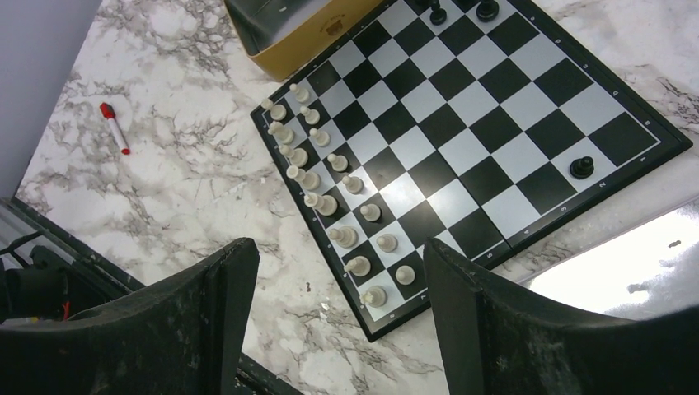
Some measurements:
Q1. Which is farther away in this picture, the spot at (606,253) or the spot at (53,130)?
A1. spot at (53,130)

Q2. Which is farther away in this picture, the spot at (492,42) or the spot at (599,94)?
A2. spot at (492,42)

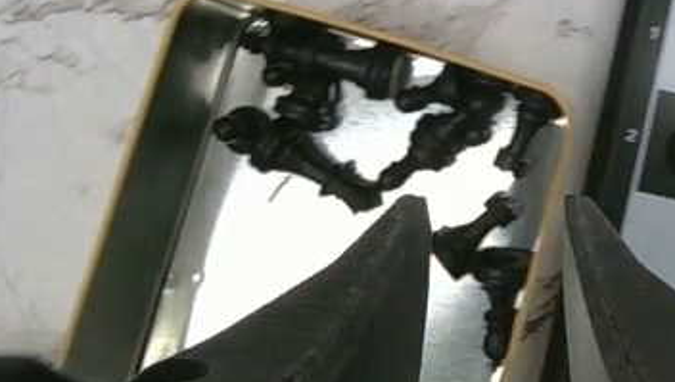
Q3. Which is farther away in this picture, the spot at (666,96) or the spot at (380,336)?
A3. spot at (666,96)

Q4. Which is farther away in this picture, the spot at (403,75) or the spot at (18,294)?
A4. spot at (18,294)

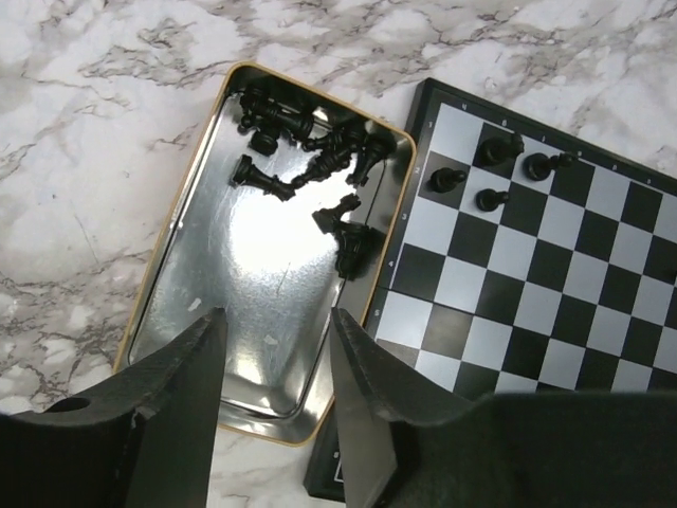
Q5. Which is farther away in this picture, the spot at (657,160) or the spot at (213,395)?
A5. spot at (657,160)

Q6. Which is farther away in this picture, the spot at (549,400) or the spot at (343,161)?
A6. spot at (343,161)

